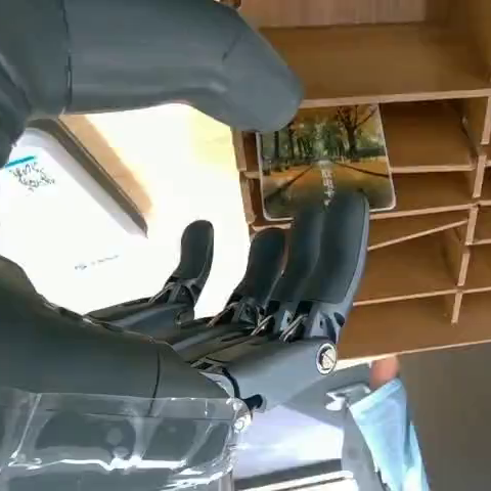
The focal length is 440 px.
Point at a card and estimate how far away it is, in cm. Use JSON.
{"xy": [323, 158], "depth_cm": 18.5}
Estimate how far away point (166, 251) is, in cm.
37.2
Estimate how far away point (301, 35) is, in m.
0.20
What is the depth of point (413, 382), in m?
0.36
